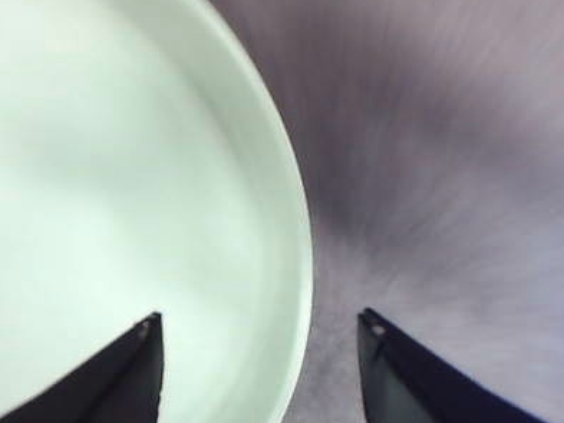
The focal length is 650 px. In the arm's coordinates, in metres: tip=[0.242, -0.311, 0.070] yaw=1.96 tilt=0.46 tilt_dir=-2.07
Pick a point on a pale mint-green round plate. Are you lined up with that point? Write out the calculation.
Pale mint-green round plate: at (45, 154)
Going straight down, the gripper lands at: (315, 297)
Offset right in the picture: about -0.087 m
Offset up in the picture: about 0.042 m
Picture right, in the arm's axes = (cos(yaw), sin(yaw)) = (cos(1.96), sin(1.96)) = (-0.379, 0.925)
Picture up, in the arm's axes = (-sin(yaw), cos(yaw)) = (-0.925, -0.379)
Move = offset right * picture right + offset up * picture up = -0.087 * (-0.379, 0.925) + 0.042 * (-0.925, -0.379) = (-0.006, -0.096) m
Goal = tip + move = (0.242, -0.311) + (-0.006, -0.096) = (0.236, -0.407) m
Distance to move = sqrt((-0.006)^2 + (-0.096)^2) = 0.096 m
Lined up (within 0.02 m)? 0.096 >= 0.02, so no
